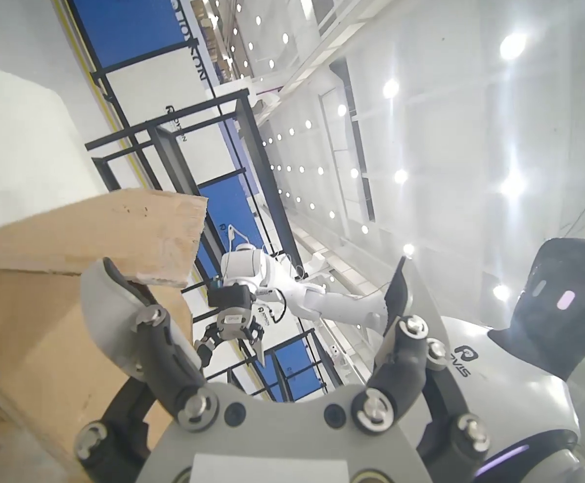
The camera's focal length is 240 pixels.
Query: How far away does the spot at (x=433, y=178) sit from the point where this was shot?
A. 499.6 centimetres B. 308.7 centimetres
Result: A
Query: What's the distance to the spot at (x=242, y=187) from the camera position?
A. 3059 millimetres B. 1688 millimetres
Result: A
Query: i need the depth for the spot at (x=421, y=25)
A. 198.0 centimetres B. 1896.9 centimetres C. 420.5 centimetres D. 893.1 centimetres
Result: C
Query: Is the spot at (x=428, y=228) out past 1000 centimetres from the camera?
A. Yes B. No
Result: B
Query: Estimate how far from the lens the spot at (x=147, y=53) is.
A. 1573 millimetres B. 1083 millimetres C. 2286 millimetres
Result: C
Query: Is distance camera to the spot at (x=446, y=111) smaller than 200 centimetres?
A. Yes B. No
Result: B
